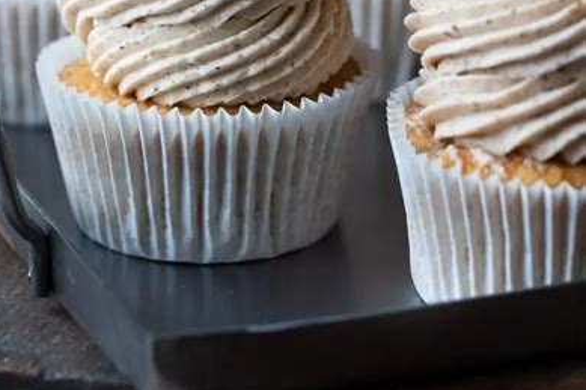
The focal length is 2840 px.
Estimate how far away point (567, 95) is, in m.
0.535
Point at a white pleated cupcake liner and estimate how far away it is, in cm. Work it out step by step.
Pixel: (201, 170)
Edges: (59, 158), (345, 179)
Apparent size = √((345 − 59)² + (179 − 158)²) = 287 px
Real size ≈ 5.8 cm
Depth = focal length × real size / apparent size = 2840 × 5.8 / 287 = 57.4 cm
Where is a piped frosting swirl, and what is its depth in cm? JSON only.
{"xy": [216, 5], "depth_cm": 56.0}
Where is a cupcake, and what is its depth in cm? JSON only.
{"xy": [207, 70], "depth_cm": 56.1}
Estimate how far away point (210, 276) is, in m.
0.574
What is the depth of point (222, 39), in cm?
56.2
